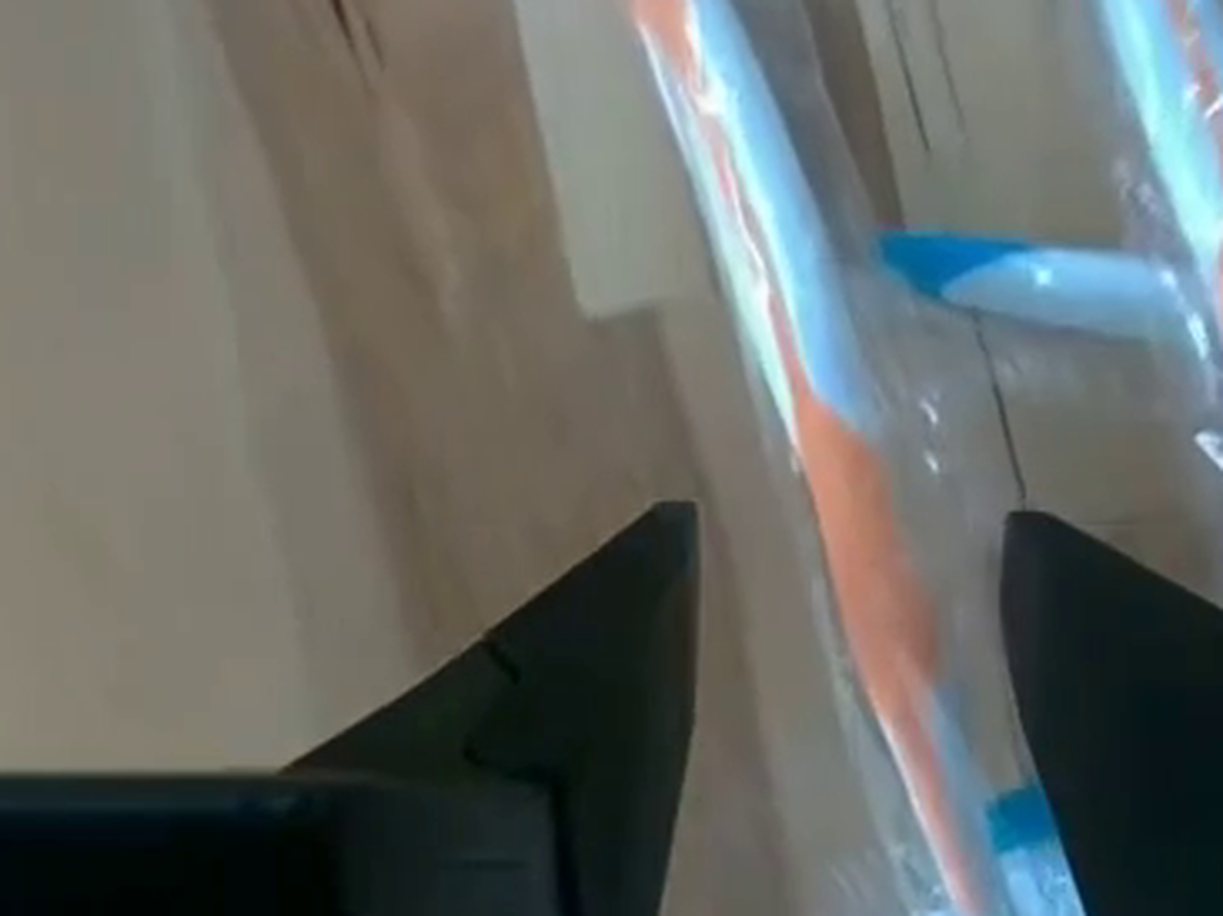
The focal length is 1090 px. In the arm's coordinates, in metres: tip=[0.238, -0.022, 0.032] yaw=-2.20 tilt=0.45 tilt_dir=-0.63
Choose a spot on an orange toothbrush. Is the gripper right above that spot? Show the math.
Orange toothbrush: at (793, 412)
Going straight down, the gripper lands at: (847, 560)
Gap right in the image: about -0.007 m
Gap up in the image: about 0.020 m
Image right, in the arm's axes = (cos(yaw), sin(yaw)) = (cos(-2.20), sin(-2.20)) = (-0.589, -0.808)
Image up, in the arm's axes = (-sin(yaw), cos(yaw)) = (0.808, -0.589)
Move = gap right * image right + gap up * image up = -0.007 * (-0.589, -0.808) + 0.020 * (0.808, -0.589) = (0.020, -0.006) m
Goal = tip + move = (0.238, -0.022) + (0.020, -0.006) = (0.258, -0.028) m
Length of the move = sqrt(0.020^2 + (-0.006)^2) = 0.021 m
Lined up (within 0.02 m)? 0.021 >= 0.02, so no
